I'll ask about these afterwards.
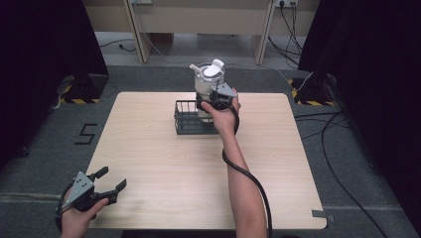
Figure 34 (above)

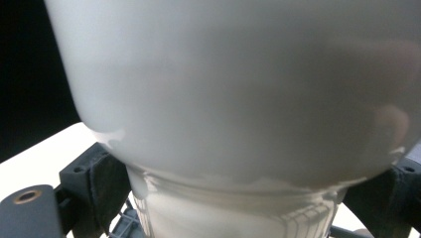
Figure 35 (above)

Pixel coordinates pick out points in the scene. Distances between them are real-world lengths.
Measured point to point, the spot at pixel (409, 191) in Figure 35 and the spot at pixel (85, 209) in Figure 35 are 0.098 m apart.
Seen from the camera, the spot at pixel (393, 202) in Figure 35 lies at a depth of 0.065 m.
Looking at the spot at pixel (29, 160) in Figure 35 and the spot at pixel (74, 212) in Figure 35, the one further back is the spot at pixel (29, 160) in Figure 35.
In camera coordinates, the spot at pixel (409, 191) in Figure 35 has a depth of 0.063 m.
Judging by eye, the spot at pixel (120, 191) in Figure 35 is 0.081 m from the camera.
